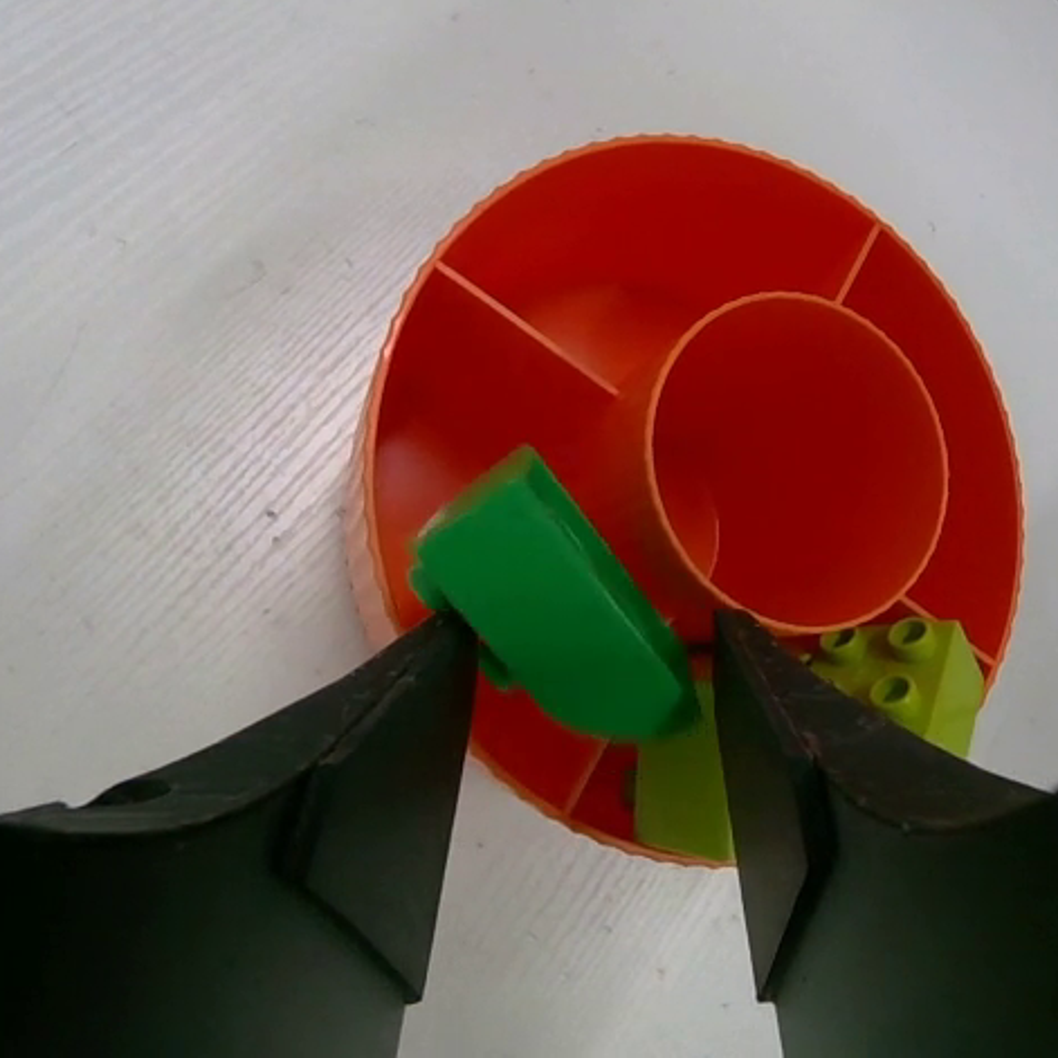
Q: If the image were flipped left-to-right, on which side of the lime bricks would the held green brick near 553,591 be, right or left?
A: right
Q: To push the lime bricks off the nearer of the photo's left and right edges, which side of it do I poke, left or right?
A: left
